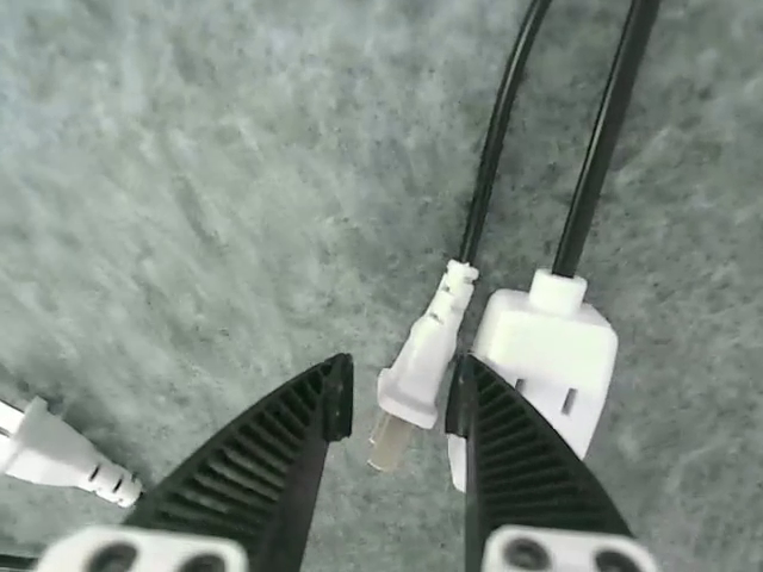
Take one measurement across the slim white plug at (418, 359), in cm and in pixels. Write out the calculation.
Real span ≈ 4.9 cm
Opposite edges: (387, 469), (442, 277)
Apparent span = sqrt((442 - 387)^2 + (469 - 277)^2) = 200 px
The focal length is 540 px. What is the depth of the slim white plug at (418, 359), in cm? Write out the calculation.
Depth = focal length * real span / apparent span = 540 * 4.9 / 200 = 13.2 cm
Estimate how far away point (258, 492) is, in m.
0.085
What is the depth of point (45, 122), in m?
0.126
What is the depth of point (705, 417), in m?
0.144
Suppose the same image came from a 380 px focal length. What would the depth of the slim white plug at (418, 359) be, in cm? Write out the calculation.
Depth = focal length * real span / apparent span = 380 * 4.9 / 200 = 9.3 cm
